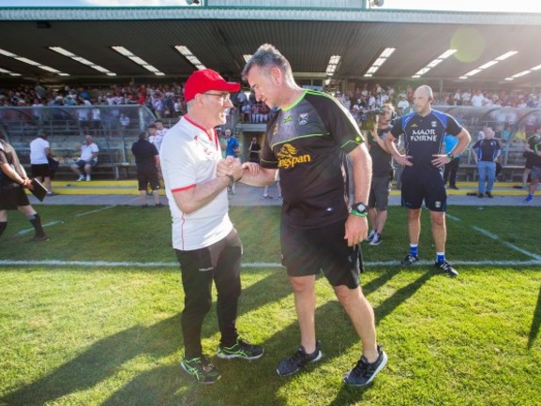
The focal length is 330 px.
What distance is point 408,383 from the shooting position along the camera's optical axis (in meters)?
2.64

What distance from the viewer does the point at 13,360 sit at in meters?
3.14

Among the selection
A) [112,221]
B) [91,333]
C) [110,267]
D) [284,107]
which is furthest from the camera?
[112,221]

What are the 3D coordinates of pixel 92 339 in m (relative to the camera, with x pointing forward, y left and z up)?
(3.46, 1.84, -1.42)

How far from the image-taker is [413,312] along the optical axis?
366 cm

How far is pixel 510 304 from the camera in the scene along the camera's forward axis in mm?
3771

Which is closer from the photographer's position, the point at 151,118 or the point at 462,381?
the point at 462,381

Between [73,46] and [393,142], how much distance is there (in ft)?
72.3

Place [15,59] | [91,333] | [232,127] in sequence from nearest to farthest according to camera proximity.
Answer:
1. [91,333]
2. [232,127]
3. [15,59]

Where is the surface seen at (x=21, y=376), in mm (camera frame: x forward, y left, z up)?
(2930, 2164, -1509)

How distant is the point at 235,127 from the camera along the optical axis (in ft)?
59.8

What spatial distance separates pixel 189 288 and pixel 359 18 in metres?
16.0

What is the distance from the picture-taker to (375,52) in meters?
20.5

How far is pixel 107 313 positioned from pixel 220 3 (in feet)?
58.8

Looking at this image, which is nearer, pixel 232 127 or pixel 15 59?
pixel 232 127

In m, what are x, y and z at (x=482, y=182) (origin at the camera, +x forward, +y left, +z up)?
(10.38, -6.91, 0.67)

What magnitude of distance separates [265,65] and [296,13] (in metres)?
14.4

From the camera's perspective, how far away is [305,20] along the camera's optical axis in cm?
1472

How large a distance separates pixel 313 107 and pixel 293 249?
1.11m

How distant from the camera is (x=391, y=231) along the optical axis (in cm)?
683

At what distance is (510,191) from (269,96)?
12.2m

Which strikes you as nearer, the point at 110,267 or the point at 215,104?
the point at 215,104

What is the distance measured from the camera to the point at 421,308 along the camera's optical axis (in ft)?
12.3
